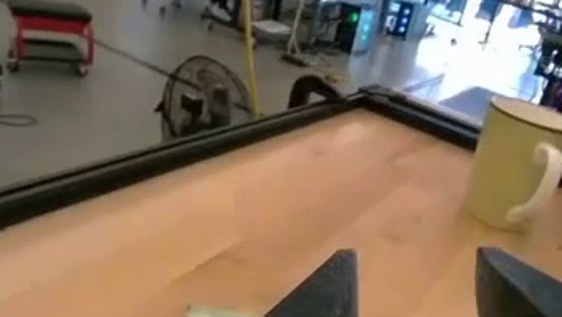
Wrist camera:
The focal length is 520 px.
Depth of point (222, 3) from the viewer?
roughly 502 cm
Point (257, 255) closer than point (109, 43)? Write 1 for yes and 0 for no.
1
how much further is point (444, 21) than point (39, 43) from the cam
roughly 127 cm
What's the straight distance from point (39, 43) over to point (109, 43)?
roughly 59 cm
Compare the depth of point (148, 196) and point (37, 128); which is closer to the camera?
point (148, 196)
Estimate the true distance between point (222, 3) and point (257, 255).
roughly 489 cm
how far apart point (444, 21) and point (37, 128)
roughly 348 cm
